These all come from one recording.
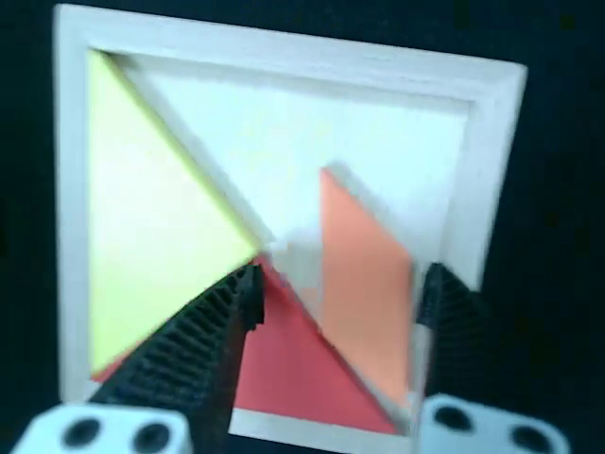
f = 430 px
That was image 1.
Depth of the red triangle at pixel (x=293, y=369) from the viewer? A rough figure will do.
approx. 16 centimeters
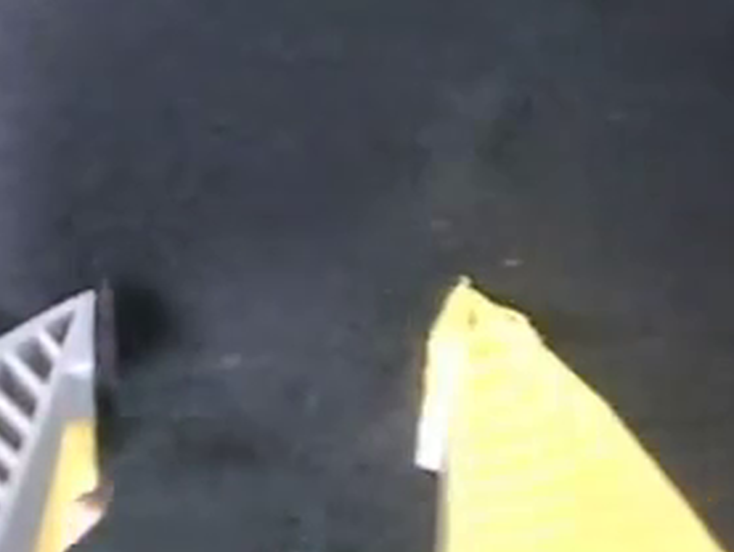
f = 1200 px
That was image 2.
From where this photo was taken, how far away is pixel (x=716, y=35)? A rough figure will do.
approx. 10 centimeters
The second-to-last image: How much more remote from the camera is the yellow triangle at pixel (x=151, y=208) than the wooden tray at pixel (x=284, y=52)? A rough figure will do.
approx. 2 centimeters
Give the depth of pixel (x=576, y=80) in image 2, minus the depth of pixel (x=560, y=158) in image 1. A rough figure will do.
-3 centimeters
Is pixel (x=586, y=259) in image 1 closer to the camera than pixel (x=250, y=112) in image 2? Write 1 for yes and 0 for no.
0
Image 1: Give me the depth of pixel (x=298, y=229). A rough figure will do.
approx. 15 centimeters
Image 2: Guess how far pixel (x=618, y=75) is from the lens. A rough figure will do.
approx. 10 centimeters
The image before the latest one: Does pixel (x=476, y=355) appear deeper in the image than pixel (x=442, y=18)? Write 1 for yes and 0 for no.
0
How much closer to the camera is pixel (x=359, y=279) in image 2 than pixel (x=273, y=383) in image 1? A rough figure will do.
5 centimeters
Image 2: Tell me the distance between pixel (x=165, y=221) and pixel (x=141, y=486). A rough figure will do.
approx. 3 centimeters
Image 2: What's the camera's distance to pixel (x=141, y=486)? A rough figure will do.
approx. 11 centimeters
